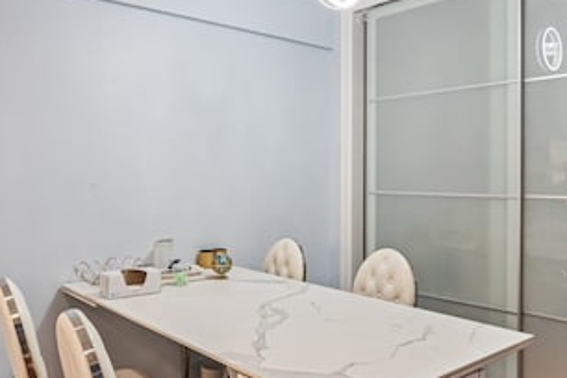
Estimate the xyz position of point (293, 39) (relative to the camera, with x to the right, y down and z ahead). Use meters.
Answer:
(0.07, -0.94, 3.45)

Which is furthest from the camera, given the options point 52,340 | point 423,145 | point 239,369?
point 423,145

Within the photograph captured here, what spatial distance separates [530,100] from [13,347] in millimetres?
2437

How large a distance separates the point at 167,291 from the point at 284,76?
5.18 feet

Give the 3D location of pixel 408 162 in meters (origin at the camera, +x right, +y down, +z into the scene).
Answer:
(0.76, -0.16, 3.31)

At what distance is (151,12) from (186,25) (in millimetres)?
204

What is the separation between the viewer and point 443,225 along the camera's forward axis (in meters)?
3.10

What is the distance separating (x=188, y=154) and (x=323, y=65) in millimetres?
1176

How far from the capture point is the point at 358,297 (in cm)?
237

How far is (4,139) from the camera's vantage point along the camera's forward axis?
8.06ft

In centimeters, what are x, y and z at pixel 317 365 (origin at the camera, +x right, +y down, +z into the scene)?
(10, 50, 156)

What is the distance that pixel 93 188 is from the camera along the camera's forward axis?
271cm

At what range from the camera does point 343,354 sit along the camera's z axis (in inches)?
65.2

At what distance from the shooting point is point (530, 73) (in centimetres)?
267

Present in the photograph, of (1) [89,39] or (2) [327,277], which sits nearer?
(1) [89,39]

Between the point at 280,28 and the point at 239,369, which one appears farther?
the point at 280,28

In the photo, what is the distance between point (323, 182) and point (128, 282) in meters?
1.56

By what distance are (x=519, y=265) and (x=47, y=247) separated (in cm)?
226

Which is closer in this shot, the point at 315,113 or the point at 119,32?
the point at 119,32

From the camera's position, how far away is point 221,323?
1.98 m

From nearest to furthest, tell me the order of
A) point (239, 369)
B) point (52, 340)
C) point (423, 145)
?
point (239, 369), point (52, 340), point (423, 145)

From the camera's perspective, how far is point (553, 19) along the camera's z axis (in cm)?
258

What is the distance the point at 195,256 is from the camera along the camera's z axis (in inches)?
121
